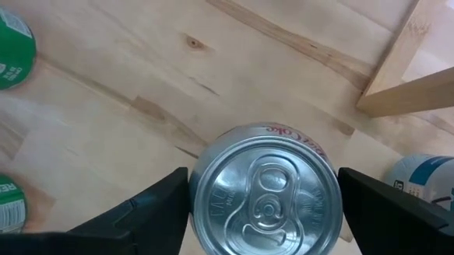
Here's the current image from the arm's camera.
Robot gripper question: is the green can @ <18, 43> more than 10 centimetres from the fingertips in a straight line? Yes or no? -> yes
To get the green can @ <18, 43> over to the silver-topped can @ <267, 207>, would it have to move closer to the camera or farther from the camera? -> closer
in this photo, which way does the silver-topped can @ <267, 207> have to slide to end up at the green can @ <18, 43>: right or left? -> left
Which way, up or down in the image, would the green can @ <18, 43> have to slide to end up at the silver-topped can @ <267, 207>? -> down
